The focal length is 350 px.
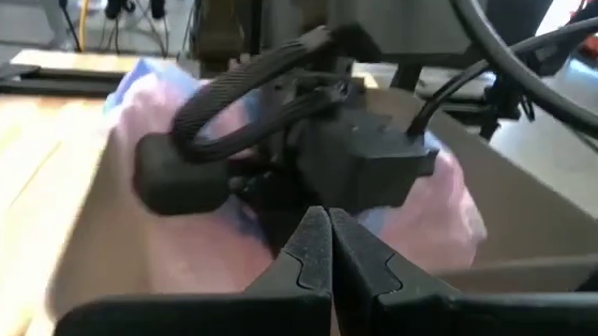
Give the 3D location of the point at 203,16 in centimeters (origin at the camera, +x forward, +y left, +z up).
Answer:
(52.5, 14.6, 23.1)

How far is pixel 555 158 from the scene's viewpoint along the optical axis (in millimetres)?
2139

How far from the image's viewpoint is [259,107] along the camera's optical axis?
0.204 meters

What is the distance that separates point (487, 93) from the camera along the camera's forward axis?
72.8cm

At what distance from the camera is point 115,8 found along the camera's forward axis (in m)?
2.344

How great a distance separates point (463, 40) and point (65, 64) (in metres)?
0.779

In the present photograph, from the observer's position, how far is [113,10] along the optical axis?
7.719 feet

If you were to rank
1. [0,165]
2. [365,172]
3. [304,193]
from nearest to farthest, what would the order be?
[365,172], [304,193], [0,165]

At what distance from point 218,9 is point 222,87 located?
43.0 centimetres

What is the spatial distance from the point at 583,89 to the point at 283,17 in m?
3.691

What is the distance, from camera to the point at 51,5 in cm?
212.2

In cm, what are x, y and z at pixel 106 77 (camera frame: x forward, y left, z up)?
(64.9, 36.3, 17.1)

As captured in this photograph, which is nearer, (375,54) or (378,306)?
(378,306)

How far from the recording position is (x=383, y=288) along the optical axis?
0.060 m

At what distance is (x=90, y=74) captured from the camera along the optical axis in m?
0.645

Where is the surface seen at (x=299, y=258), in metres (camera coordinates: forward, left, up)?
(0.071, 0.000, -0.018)

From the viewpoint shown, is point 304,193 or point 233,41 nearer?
point 304,193

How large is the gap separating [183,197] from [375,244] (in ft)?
0.383

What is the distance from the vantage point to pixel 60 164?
484 mm

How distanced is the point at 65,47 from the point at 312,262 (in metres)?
2.857

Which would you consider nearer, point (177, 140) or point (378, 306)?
point (378, 306)

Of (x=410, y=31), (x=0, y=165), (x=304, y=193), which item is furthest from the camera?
(x=0, y=165)
